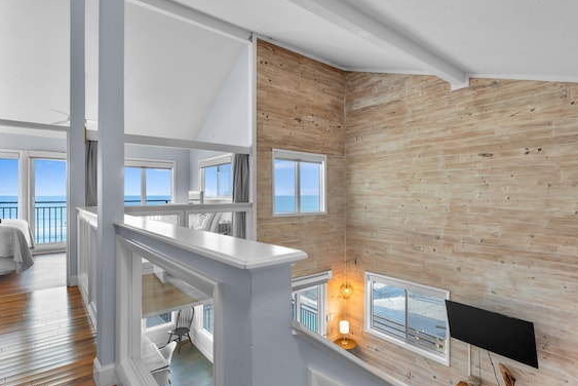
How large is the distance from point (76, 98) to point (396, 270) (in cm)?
495

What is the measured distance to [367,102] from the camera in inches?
228

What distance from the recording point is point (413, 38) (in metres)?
3.14

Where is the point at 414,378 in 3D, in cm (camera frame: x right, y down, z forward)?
(195, 289, 494)

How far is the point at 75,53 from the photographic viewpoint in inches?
137

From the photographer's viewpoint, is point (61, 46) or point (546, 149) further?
point (61, 46)

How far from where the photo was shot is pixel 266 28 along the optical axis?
181 inches

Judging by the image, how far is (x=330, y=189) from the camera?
5.96 metres

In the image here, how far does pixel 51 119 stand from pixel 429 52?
254 inches

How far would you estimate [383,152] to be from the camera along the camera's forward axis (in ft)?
18.1

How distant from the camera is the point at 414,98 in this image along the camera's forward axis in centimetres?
510

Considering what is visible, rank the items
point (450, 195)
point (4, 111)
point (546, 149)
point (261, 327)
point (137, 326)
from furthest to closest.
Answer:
point (4, 111), point (450, 195), point (546, 149), point (137, 326), point (261, 327)

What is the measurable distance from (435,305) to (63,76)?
22.8ft

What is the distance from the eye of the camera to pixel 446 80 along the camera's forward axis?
4463 mm

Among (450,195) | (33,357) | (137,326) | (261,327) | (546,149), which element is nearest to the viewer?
(261,327)

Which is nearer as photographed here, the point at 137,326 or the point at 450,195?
the point at 137,326

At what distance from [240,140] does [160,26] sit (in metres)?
2.04

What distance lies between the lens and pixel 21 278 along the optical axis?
3.92 meters

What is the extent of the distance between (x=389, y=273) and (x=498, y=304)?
161 cm

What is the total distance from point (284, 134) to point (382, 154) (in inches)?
68.3

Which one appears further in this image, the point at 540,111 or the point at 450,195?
the point at 450,195

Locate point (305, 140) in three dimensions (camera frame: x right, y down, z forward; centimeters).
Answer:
(29, -93, 561)

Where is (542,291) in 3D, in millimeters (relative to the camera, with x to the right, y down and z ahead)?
(3040, 1175, 3759)
